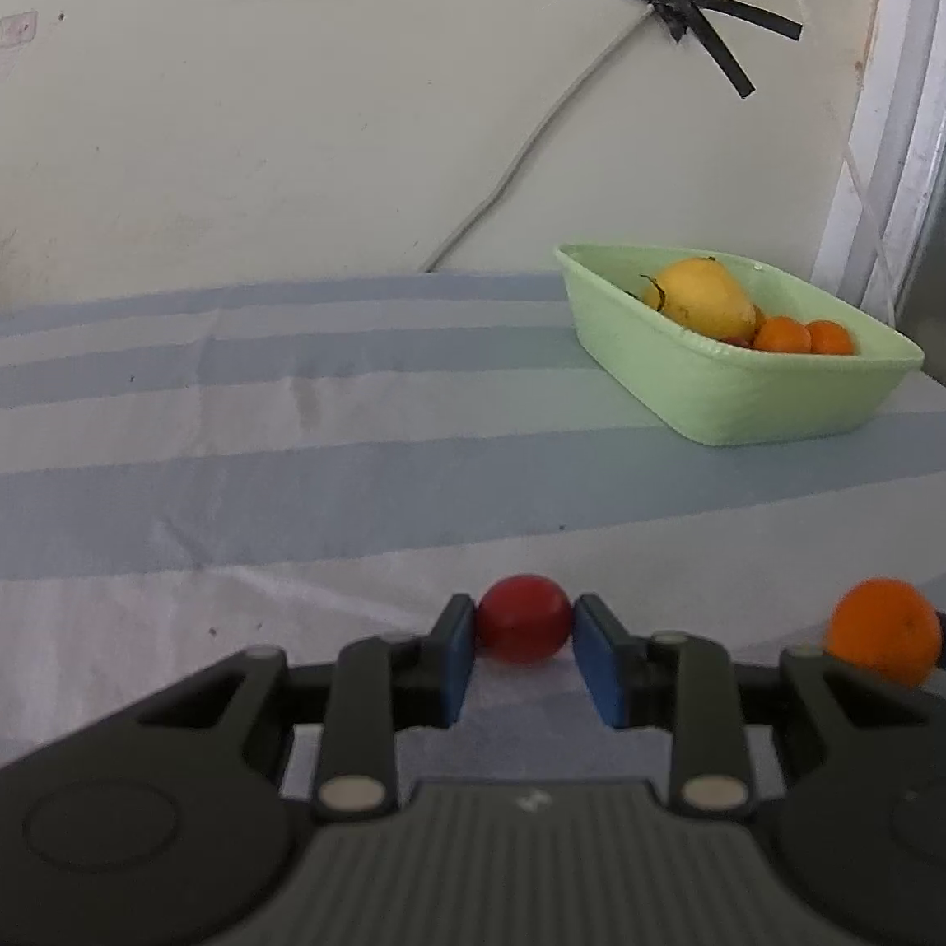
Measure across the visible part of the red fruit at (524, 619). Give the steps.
Physical size ≈ 2.2 cm
Opposite edges: (524, 574), (524, 664)
Size in pixels = 664 − 574 = 90 px
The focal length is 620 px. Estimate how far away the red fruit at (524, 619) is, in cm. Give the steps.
Distance from the camera = focal length × physical size / size in pixels = 620 × 2.2 / 90 = 15.2 cm
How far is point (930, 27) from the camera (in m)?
0.403
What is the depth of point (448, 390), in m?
0.279
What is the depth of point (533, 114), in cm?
41.3
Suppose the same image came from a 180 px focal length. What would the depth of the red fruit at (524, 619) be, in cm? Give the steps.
Distance from the camera = focal length × physical size / size in pixels = 180 × 2.2 / 90 = 4.4 cm
